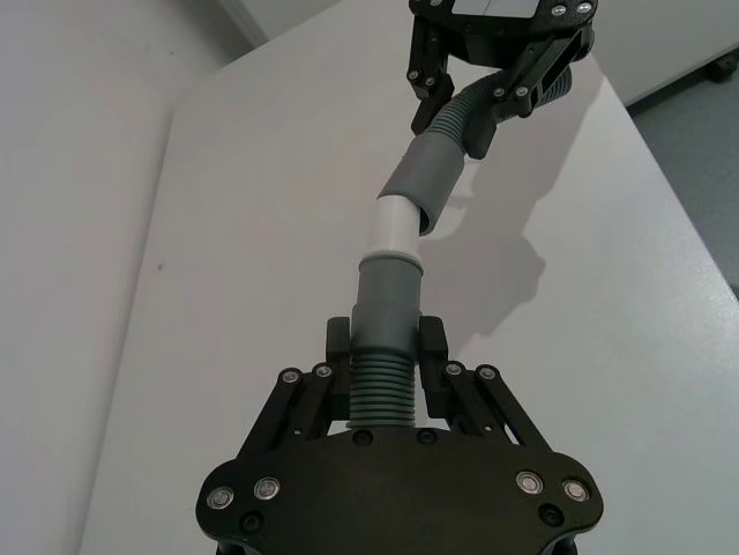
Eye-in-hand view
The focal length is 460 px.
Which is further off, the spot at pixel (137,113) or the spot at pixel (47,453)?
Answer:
Comparing the spot at pixel (47,453) and the spot at pixel (137,113), the more distant object is the spot at pixel (137,113).
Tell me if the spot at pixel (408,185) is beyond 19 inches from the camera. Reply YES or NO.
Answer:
NO
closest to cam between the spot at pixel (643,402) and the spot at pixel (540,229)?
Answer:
Looking at the spot at pixel (643,402) and the spot at pixel (540,229), the camera sits closer to the spot at pixel (643,402).
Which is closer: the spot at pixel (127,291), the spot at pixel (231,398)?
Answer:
Of the spot at pixel (231,398) and the spot at pixel (127,291), the one nearer the lens is the spot at pixel (231,398).
